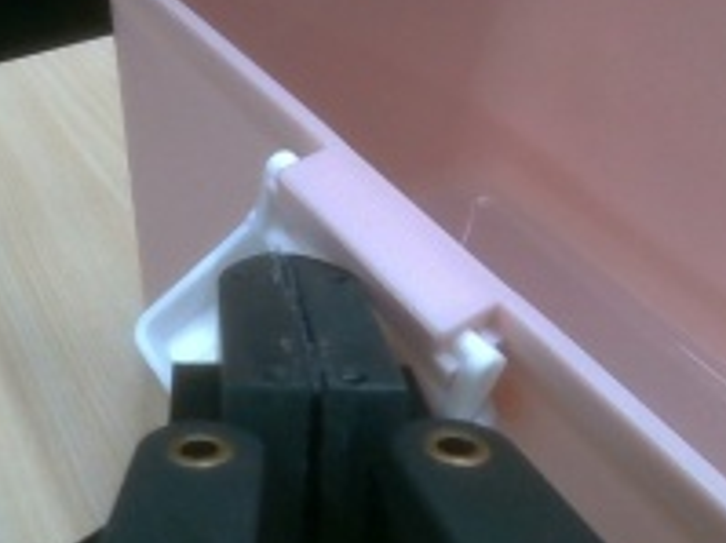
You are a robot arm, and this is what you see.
Quick one: how much further out is point (1, 482) than point (275, 220), in millimeters? Format: JSON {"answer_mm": 102}
how about the white latch seen at (198, 315), is it farther than 70 mm from the camera
Format: JSON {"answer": true}
Tell which is farther away: point (611, 67) or point (570, 380). Format: JSON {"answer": "point (611, 67)"}
Which one is closer up, point (647, 245) or the pink clasp seen at (388, 260)? Format: JSON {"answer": "pink clasp seen at (388, 260)"}
Checking: how far is point (694, 358) from my camera right now, in millimeters? Format: JSON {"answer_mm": 263}
